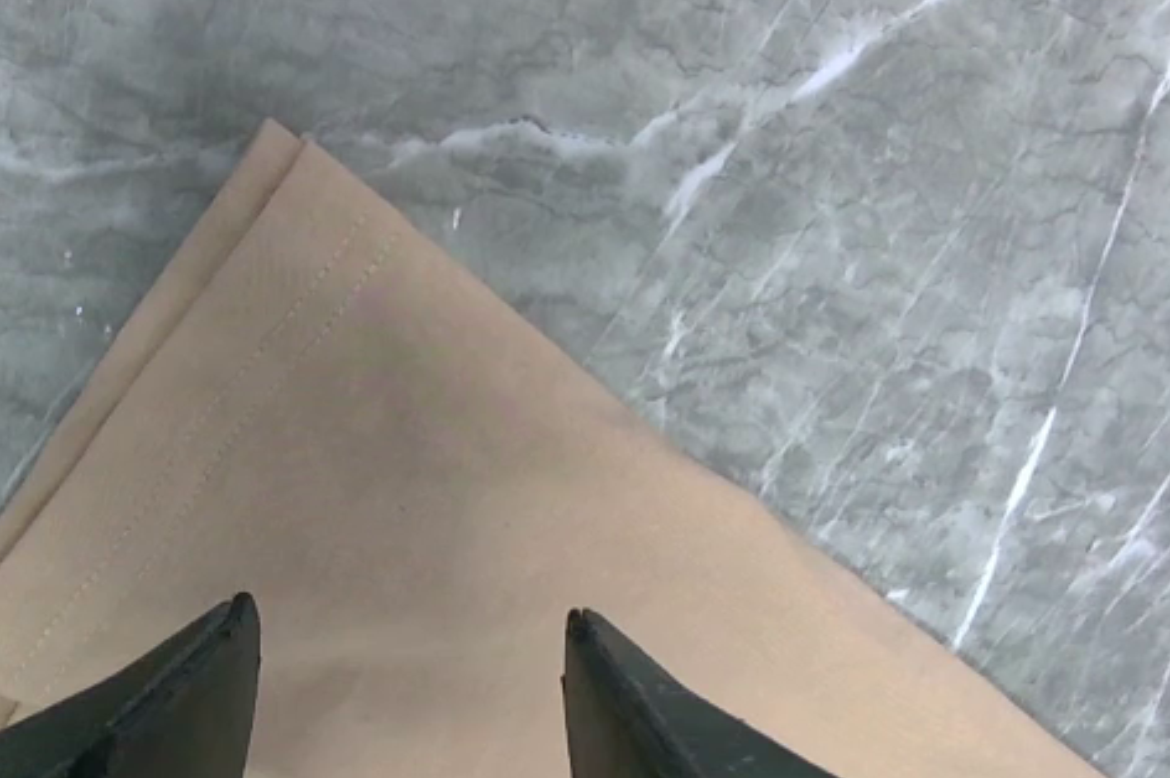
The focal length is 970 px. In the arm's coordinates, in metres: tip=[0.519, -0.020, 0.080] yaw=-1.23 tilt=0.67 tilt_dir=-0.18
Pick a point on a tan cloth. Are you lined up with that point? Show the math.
Tan cloth: at (321, 424)
Where the gripper would land if lowered straight down: (312, 510)
Error right in the image ≈ 0.002 m
Error up in the image ≈ 0.018 m
Image right, in the arm's axes = (cos(yaw), sin(yaw)) = (cos(-1.23), sin(-1.23)) = (0.334, -0.942)
Image up, in the arm's axes = (-sin(yaw), cos(yaw)) = (0.942, 0.334)
Move = error right × image right + error up × image up = 0.002 × (0.334, -0.942) + 0.018 × (0.942, 0.334) = (0.018, 0.004) m
New position = tip + move = (0.519, -0.020) + (0.018, 0.004) = (0.537, -0.016) m
Distance to move = √(0.018² + 0.004²) = 0.018 m
Lined up (within 0.02 m)? 0.018 < 0.02, so yes
